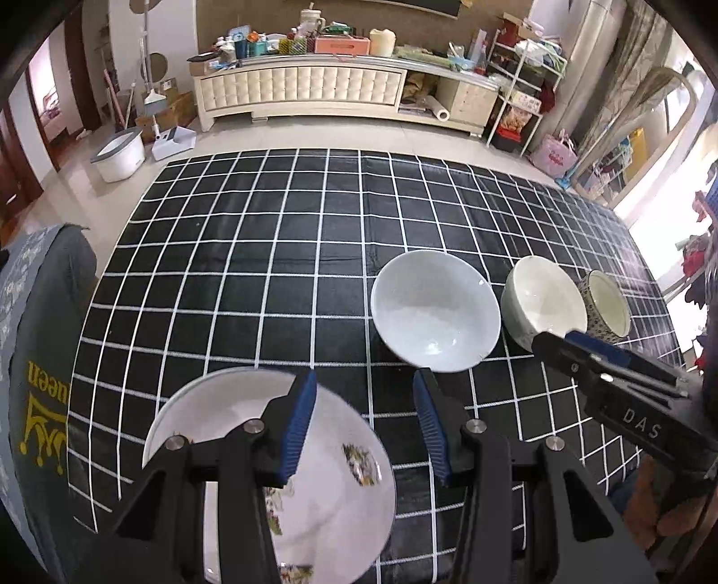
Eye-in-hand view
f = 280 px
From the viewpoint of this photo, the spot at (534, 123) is 124.8 centimeters away.
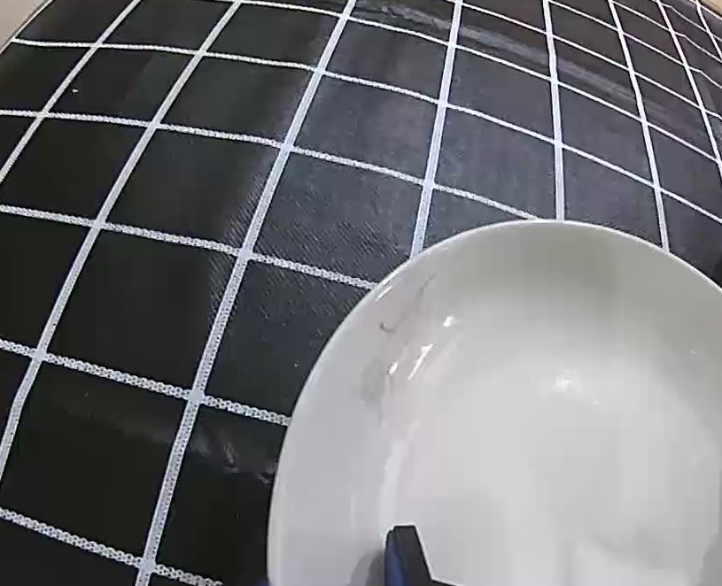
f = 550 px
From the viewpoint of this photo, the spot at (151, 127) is 18.2 centimeters away.
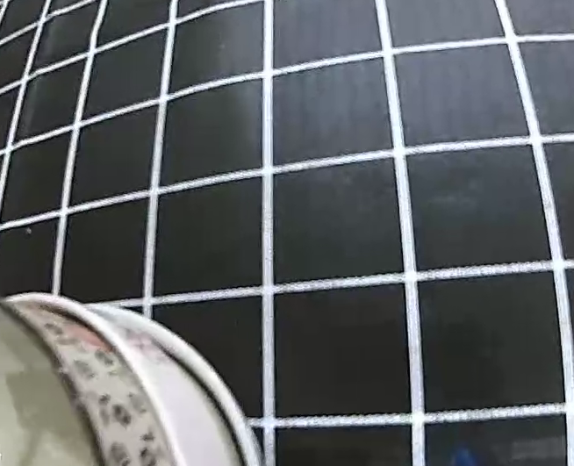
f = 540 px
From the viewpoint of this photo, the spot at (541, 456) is 14.3 centimeters away.
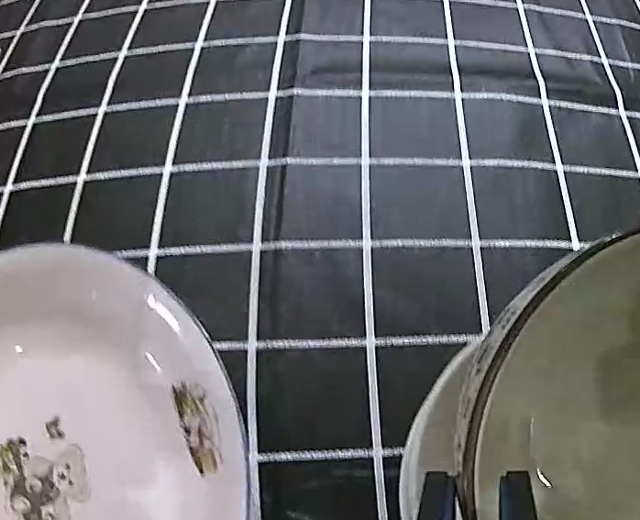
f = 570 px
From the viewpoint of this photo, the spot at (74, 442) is 19.9 centimeters away.
